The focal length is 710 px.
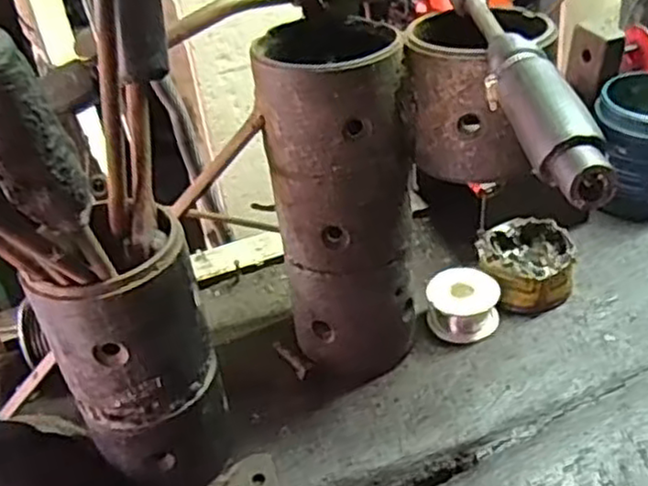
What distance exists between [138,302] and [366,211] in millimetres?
150

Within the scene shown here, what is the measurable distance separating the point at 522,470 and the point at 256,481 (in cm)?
16.6

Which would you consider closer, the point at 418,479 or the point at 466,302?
the point at 418,479

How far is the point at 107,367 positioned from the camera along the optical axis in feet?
1.189

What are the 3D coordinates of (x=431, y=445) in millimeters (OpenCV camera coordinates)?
(70, 132, 459)

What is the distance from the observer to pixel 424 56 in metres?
0.393

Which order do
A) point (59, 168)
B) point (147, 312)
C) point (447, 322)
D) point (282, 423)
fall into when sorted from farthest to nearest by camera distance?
point (447, 322) > point (282, 423) > point (147, 312) > point (59, 168)

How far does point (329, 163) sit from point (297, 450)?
189mm

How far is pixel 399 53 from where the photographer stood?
403 mm

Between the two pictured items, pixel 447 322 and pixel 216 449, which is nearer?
pixel 216 449

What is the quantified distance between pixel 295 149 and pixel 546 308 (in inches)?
9.88

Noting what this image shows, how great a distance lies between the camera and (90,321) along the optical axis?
345 millimetres

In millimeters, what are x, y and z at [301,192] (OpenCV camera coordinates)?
(-14, -31, 429)

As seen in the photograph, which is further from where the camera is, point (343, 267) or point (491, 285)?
point (491, 285)

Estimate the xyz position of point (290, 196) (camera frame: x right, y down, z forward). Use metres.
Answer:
(-0.021, -0.029, 0.440)

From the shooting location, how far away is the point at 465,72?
38.2 centimetres

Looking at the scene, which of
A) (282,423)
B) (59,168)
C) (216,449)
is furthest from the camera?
(282,423)

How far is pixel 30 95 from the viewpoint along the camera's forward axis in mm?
255

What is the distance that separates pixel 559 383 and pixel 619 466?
0.235ft

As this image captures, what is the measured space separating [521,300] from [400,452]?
15.8 centimetres

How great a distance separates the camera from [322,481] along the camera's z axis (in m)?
0.446

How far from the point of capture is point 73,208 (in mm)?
289

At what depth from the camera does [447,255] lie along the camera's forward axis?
61.6cm
